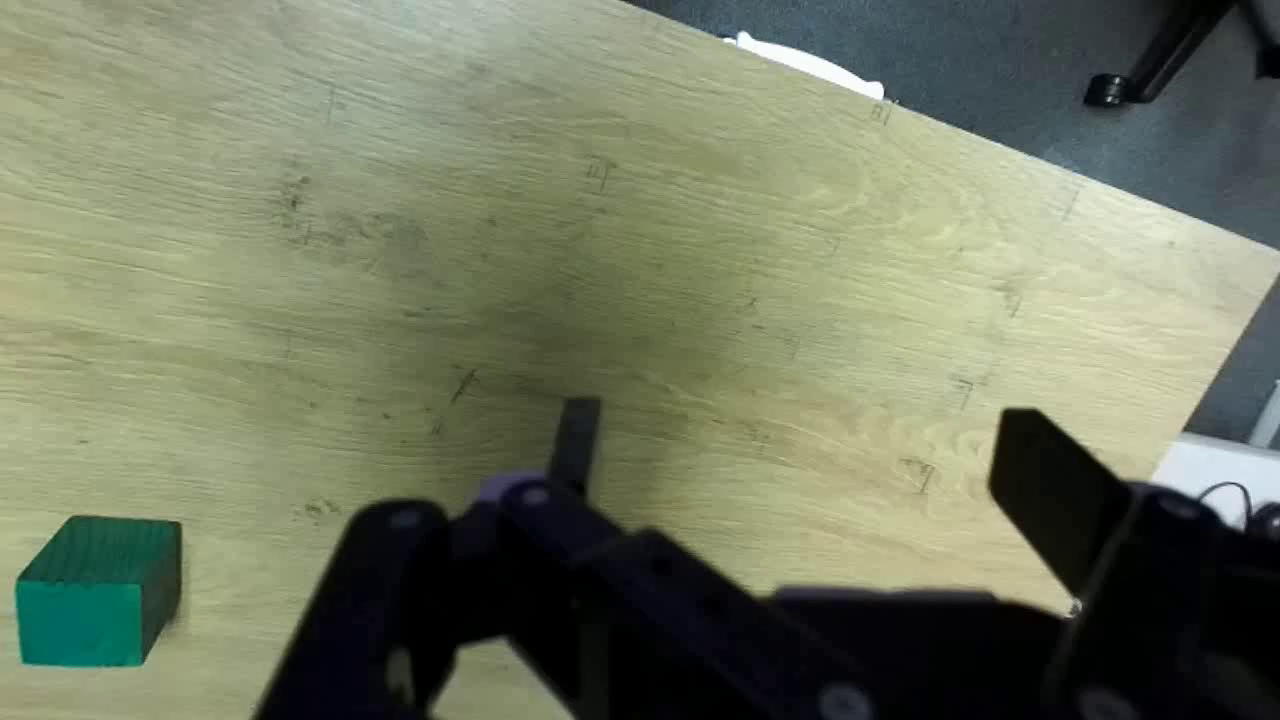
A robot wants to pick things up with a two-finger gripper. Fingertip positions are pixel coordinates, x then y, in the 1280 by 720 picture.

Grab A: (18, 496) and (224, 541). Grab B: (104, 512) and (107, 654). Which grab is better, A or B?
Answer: B

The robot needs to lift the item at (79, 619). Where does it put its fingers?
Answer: [[12, 549], [192, 628]]

